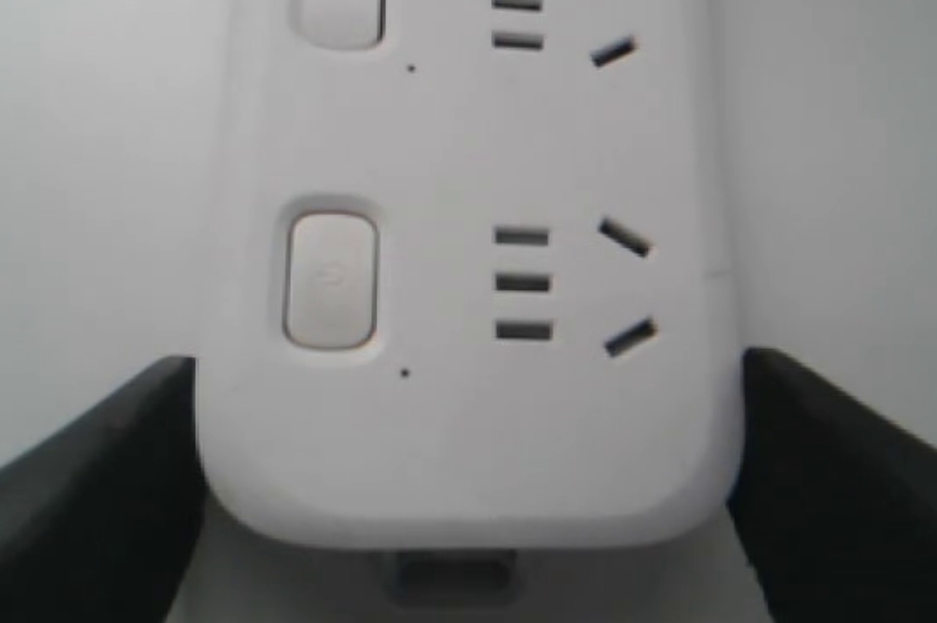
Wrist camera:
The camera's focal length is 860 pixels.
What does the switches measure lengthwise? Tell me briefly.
My estimate is 1.7 centimetres.

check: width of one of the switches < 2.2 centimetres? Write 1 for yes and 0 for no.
1

